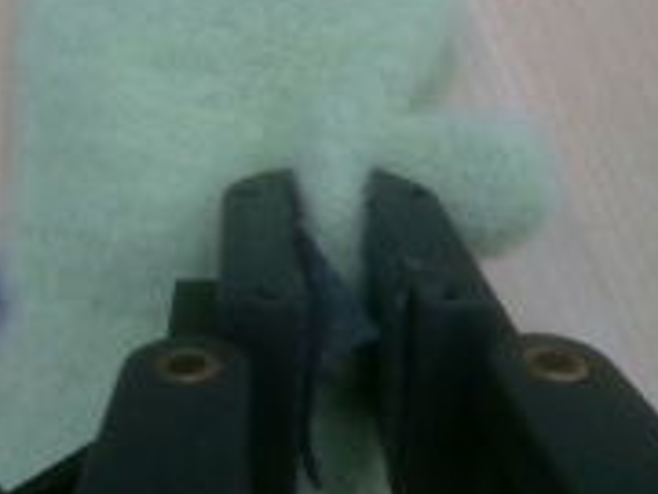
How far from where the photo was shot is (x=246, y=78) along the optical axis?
0.106m

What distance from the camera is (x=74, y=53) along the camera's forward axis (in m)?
0.107

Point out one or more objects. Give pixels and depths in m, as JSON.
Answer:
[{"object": "mitten", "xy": [206, 20], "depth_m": 0.110}]

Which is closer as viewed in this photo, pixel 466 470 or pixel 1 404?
pixel 466 470

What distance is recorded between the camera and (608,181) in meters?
0.136

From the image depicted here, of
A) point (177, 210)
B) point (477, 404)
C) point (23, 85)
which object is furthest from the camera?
point (23, 85)

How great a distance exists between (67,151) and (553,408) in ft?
0.226

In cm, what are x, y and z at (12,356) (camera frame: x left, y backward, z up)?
(4.2, -10.3, -1.5)

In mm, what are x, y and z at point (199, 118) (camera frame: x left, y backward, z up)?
(17, -103, 17)

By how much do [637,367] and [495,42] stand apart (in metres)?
0.059

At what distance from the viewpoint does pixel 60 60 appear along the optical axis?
4.24 inches

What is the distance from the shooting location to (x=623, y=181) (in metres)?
0.136

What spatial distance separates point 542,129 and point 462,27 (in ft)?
0.076

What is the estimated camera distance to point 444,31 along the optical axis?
12.7 cm

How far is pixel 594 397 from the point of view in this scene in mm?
66

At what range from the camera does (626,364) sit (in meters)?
0.127

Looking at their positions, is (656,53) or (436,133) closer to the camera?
(436,133)
